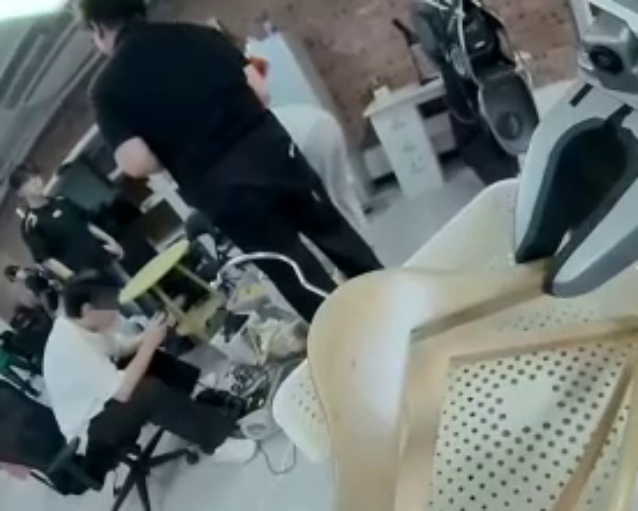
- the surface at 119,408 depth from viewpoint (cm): 128.2
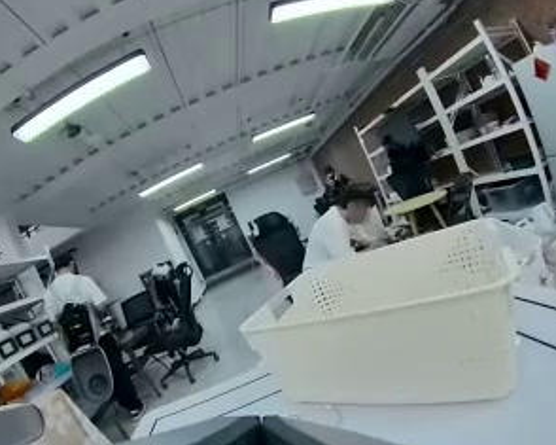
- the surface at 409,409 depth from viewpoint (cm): 29.6
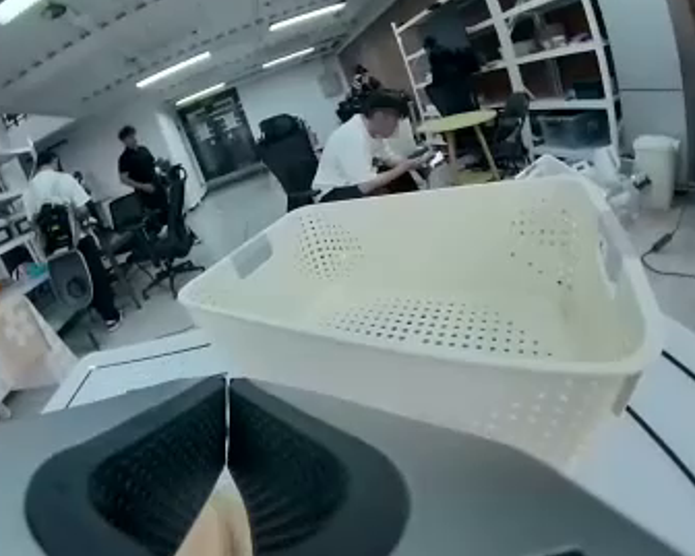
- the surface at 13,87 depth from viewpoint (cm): 194.2
